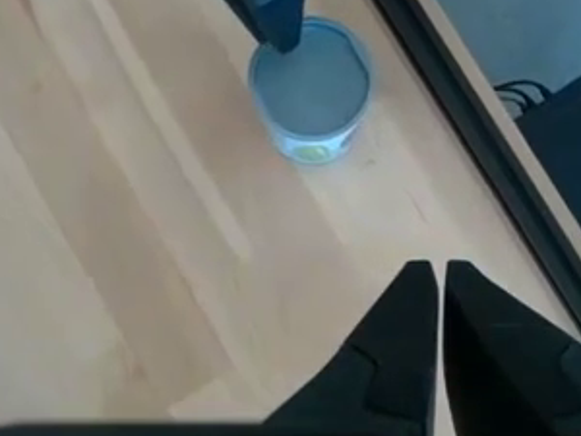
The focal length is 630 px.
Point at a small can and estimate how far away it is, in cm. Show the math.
Location: (310, 84)
Edge pixels: (263, 117), (371, 64)
Apparent size = sqrt((371 - 263)^2 + (117 - 64)^2) = 120 px
True size ≈ 6.3 cm
Depth = focal length * true size / apparent size = 630 * 6.3 / 120 = 33.1 cm
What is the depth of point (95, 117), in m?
0.393
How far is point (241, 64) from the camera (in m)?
0.404
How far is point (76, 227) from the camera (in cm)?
38.6
